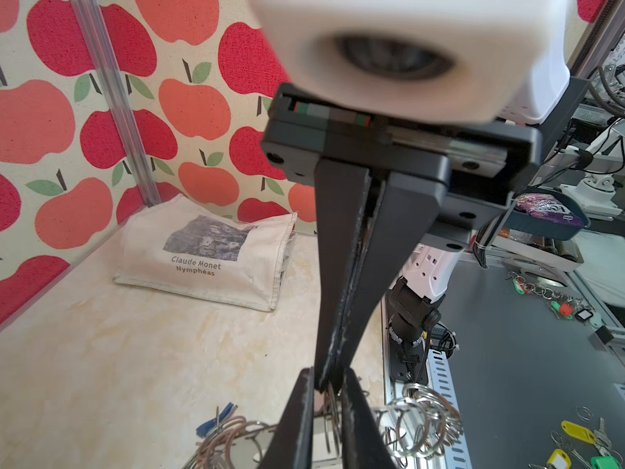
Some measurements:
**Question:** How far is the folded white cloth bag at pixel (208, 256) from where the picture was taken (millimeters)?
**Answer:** 578 millimeters

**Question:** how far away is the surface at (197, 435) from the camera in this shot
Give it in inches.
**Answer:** 16.3 inches

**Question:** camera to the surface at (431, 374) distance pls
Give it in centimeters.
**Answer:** 49.2 centimeters

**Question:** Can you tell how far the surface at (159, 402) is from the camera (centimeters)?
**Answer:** 44.3 centimeters

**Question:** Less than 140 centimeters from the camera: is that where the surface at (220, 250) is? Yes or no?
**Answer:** yes

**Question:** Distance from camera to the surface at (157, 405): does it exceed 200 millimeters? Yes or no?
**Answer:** yes

